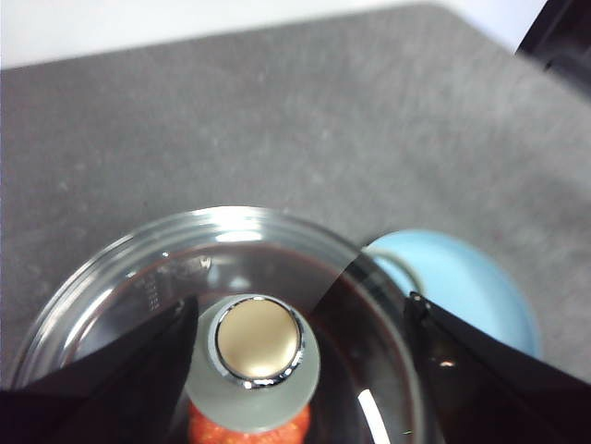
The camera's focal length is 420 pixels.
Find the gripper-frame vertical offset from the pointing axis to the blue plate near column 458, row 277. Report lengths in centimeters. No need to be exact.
down: 15
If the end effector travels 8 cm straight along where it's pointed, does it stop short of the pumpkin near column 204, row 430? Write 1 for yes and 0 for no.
0
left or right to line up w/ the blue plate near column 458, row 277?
right
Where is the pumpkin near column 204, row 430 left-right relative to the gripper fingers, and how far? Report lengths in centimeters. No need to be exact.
left: 5
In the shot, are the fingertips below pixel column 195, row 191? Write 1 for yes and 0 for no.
1
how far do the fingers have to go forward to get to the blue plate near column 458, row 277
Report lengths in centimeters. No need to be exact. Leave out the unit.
31
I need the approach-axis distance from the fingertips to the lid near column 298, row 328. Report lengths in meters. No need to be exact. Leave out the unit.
0.06
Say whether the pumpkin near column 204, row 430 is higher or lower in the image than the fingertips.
lower
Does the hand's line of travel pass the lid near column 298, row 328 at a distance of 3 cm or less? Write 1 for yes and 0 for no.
0
